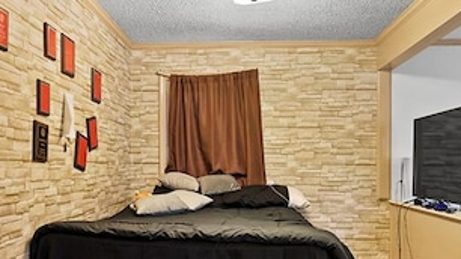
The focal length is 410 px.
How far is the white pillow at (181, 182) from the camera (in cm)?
376.6
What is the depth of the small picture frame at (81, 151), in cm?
268.8
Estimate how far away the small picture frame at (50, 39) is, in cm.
223.7
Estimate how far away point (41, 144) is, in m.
2.15
